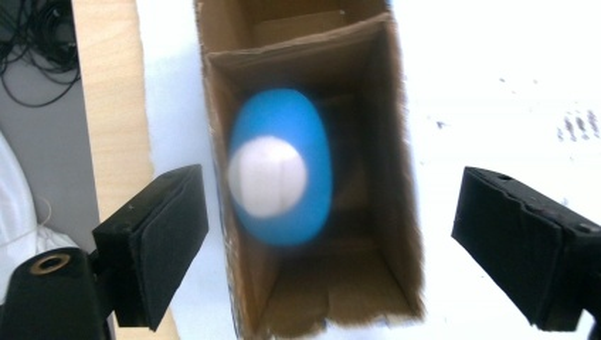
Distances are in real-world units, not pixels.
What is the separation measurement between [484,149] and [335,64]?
0.20 metres

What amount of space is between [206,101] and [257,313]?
0.12m

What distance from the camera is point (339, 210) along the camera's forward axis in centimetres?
31.1

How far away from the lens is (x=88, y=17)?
0.36 m

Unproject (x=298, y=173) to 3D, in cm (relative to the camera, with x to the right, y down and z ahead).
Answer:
(-0.1, 0.1, 12.4)

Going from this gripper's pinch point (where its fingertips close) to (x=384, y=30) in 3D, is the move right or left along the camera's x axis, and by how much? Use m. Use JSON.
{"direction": "right", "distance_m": 0.033}

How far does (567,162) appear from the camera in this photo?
0.987 feet

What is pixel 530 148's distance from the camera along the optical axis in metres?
0.30

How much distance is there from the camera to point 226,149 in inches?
6.35

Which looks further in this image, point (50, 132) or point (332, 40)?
point (50, 132)

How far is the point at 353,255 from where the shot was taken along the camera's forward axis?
0.28 metres

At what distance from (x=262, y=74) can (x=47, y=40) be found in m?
1.27

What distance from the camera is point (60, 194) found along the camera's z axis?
3.522 feet

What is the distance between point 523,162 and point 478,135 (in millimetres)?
51

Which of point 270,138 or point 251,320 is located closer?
point 270,138

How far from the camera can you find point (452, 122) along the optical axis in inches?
12.16

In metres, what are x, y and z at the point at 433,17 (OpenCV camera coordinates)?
(0.135, -0.156, 0.312)

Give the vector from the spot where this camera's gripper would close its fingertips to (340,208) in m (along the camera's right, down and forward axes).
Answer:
(0.031, 0.031, 0.198)

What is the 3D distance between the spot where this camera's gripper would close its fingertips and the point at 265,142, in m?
0.03

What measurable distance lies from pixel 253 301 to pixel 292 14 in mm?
278

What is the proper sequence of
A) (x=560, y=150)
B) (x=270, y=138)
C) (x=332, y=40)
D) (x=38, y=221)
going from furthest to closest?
1. (x=38, y=221)
2. (x=560, y=150)
3. (x=332, y=40)
4. (x=270, y=138)

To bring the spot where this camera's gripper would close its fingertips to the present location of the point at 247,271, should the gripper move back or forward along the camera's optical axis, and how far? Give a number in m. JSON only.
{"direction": "forward", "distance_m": 0.058}

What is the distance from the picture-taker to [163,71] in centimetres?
33.8

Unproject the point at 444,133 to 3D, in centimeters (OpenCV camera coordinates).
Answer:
(14.5, -3.7, 30.9)

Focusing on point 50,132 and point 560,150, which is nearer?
point 560,150

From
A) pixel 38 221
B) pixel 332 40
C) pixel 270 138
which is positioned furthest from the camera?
pixel 38 221

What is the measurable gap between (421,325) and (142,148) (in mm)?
355
